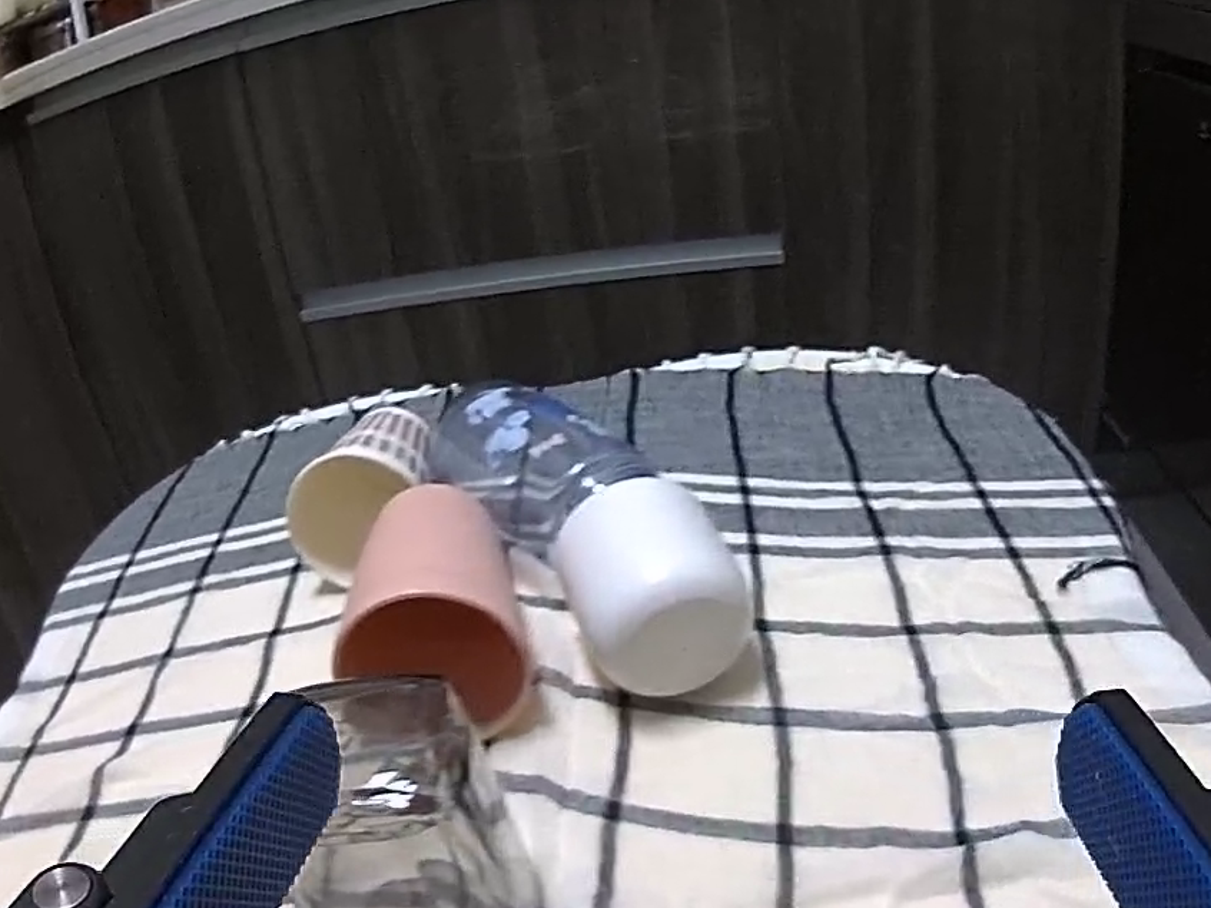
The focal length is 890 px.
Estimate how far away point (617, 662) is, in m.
0.32
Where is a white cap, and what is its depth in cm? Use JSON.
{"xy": [656, 592], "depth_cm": 31.1}
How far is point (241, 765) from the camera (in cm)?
8.6
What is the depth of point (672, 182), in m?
0.95
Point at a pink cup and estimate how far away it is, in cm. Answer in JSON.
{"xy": [434, 599], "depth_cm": 29.6}
